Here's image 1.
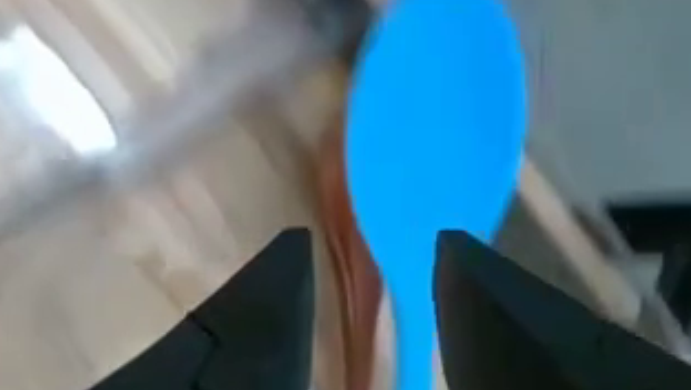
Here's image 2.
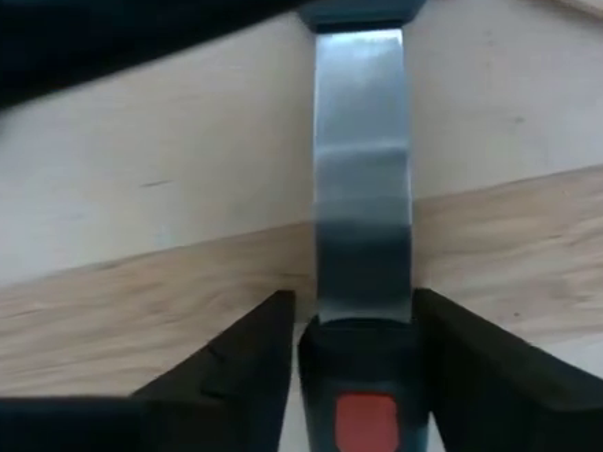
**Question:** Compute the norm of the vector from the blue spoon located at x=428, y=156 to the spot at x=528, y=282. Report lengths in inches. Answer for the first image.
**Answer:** 4.8 inches or so.

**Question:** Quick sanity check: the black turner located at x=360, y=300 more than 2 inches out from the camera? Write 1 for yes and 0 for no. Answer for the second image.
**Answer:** 1

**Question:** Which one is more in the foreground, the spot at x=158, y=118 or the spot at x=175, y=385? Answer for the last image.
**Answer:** It looks like the spot at x=175, y=385 is nearer.

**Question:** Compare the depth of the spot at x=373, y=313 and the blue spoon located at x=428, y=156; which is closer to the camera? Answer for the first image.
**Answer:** The blue spoon located at x=428, y=156 is nearer the lens.

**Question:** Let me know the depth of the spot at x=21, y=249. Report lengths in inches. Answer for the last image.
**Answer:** Roughly 3.7 inches.

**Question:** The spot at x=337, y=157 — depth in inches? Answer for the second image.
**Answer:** 3.1 inches from the camera.

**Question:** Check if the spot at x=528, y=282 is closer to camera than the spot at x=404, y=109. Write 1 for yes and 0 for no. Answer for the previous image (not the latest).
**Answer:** 1

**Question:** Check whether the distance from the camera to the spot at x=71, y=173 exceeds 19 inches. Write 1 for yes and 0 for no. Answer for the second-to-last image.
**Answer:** 0

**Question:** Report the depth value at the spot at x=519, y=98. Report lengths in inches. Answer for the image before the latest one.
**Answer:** Approximately 8.3 inches.

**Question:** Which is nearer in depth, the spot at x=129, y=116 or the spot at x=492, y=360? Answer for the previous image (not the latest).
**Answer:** the spot at x=492, y=360

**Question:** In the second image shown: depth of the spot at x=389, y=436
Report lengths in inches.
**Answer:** The camera is 3.1 inches from the spot at x=389, y=436.

